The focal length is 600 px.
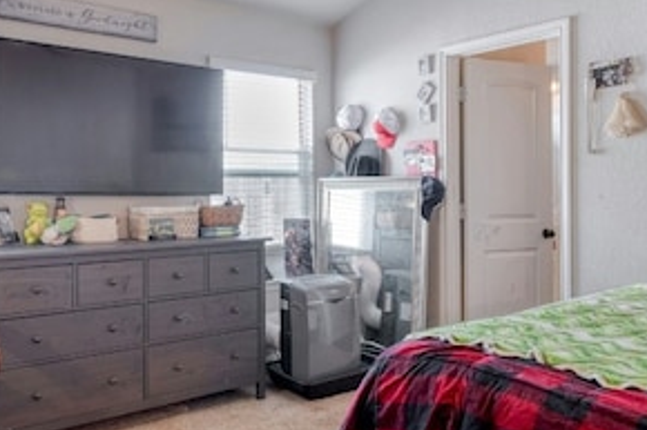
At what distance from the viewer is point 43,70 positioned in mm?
3131

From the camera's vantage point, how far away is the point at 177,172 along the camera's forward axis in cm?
371

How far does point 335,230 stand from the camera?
4541mm

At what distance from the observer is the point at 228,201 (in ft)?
13.7

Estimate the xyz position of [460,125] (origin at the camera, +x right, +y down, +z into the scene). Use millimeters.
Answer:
(879, -589, 4038)

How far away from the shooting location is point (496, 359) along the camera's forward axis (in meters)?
1.59

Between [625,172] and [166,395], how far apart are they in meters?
2.65

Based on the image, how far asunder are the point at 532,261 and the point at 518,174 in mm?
594

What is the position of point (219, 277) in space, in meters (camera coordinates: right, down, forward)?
(-0.60, 0.35, 3.40)

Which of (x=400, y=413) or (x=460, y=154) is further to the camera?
(x=460, y=154)

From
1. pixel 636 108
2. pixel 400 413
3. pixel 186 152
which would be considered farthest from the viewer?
pixel 186 152

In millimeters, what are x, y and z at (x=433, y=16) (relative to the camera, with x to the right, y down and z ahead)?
(714, -1322, 4063)

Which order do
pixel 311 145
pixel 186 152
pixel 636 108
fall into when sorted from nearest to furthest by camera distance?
pixel 636 108 → pixel 186 152 → pixel 311 145

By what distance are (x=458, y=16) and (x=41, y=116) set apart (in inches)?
103

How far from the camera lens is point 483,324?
6.37 ft

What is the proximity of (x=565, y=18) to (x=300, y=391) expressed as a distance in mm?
2583

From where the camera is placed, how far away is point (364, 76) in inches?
178

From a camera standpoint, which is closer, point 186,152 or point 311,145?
point 186,152

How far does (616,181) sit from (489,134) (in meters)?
0.99

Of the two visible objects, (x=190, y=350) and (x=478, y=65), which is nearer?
(x=190, y=350)

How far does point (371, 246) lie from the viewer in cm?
431

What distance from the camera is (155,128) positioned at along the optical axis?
358 cm

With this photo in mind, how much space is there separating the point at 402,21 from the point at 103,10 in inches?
79.2
